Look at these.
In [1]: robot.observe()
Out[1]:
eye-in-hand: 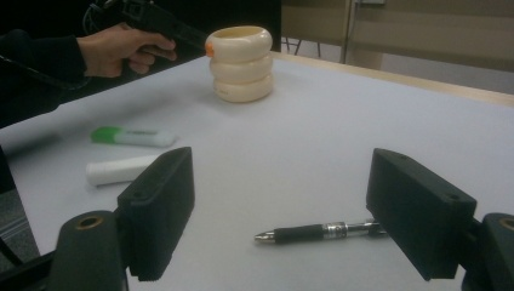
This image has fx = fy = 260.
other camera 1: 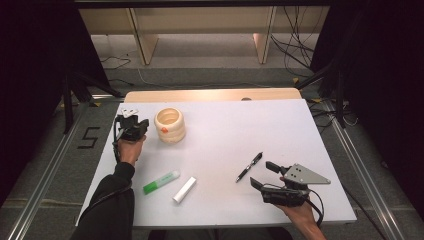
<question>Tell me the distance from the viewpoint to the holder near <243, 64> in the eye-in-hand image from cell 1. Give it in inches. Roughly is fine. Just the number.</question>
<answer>15</answer>
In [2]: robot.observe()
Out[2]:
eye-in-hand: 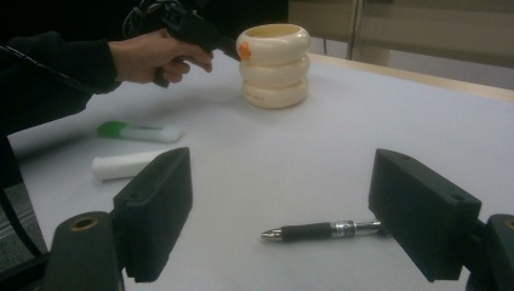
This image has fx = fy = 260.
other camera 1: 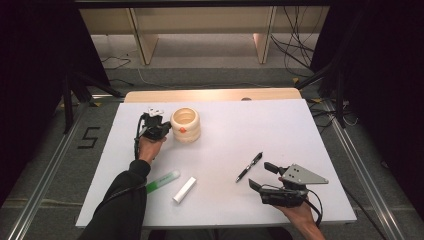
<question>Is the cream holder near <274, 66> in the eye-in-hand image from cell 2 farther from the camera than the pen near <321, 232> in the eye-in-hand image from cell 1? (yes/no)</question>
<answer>Yes.</answer>
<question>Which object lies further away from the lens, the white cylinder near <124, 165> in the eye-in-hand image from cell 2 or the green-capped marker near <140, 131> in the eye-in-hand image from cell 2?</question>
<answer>green-capped marker</answer>
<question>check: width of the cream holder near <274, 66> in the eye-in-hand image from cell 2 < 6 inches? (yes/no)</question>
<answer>Yes.</answer>
